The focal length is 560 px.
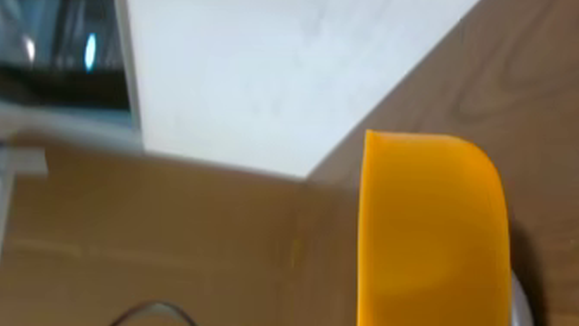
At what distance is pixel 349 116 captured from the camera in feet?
2.907

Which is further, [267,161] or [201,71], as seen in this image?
[267,161]

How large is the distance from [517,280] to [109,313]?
0.916m

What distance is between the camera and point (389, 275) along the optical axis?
0.102 m

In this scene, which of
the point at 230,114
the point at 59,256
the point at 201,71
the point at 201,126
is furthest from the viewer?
the point at 59,256

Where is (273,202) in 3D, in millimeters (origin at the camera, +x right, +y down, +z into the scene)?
(-31, 89, 1233)

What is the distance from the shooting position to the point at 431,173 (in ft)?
0.367

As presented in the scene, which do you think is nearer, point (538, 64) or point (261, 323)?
point (538, 64)

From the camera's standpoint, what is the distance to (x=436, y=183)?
11.1cm

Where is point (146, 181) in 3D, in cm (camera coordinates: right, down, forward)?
(-29.3, 4.2, 119.9)

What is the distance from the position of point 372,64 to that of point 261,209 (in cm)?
57.7

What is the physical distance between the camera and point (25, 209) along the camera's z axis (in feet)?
3.780

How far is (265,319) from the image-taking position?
3.812ft

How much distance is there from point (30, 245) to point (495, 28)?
3.186ft

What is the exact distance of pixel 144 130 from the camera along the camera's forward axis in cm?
109.0

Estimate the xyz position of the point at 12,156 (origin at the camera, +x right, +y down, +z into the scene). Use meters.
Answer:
(-0.545, -0.010, 1.174)

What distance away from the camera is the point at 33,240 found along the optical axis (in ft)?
3.732

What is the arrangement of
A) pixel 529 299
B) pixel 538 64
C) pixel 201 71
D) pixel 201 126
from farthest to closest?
pixel 201 126 > pixel 201 71 > pixel 538 64 > pixel 529 299

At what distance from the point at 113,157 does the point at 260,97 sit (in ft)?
1.553

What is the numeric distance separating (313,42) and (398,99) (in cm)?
14.0

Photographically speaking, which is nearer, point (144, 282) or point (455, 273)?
point (455, 273)

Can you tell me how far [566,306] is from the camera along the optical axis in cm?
35.2

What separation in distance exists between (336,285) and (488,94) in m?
0.451
